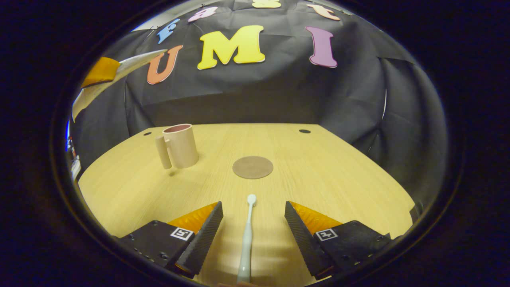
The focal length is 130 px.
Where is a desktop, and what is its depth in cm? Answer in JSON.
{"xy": [338, 175], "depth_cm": 24.7}
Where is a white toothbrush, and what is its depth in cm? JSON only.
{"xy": [247, 235], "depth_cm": 12.7}
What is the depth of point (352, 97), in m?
0.494
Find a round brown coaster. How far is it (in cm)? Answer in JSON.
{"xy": [252, 167], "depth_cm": 28.5}
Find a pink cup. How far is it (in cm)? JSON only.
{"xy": [179, 145], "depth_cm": 24.1}
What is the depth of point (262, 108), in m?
0.614
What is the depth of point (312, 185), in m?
0.226
